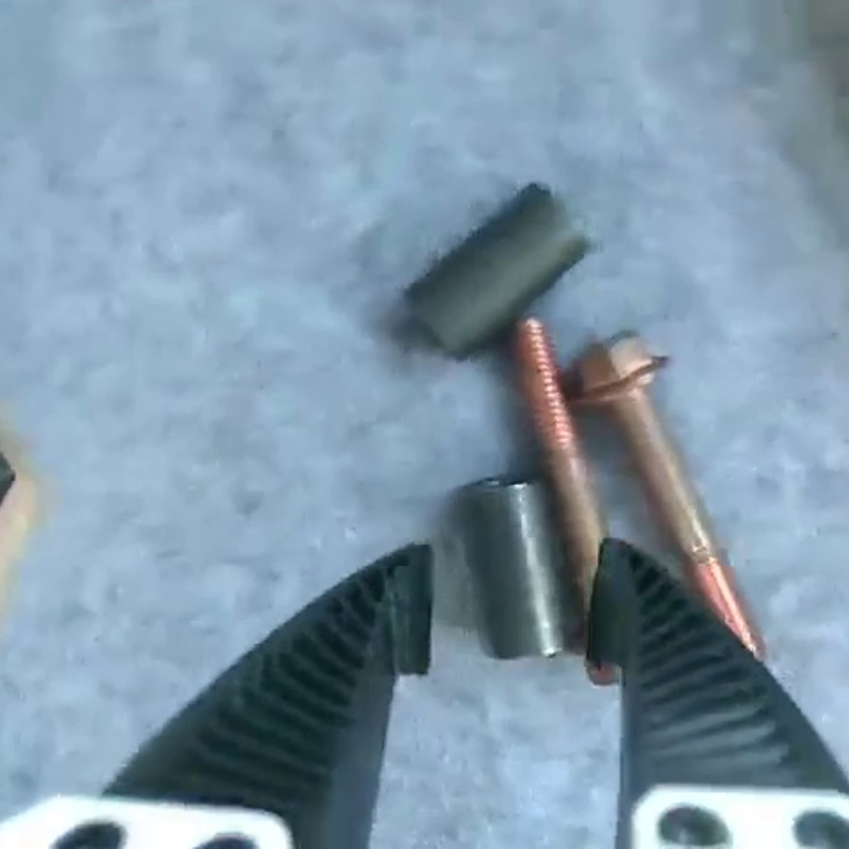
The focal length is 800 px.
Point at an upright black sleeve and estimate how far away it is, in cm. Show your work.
Position in the image: (519, 568)
Opposite edges: (498, 477), (537, 655)
Size in pixels = sqrt((537 - 498)**2 + (655 - 477)**2) = 182 px
Actual size ~ 3.6 cm
Distance from the camera = focal length * actual size / size in pixels = 800 * 3.6 / 182 = 15.8 cm
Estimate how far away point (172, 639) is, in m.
0.168
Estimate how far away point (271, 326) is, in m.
0.165
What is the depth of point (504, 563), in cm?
15.8
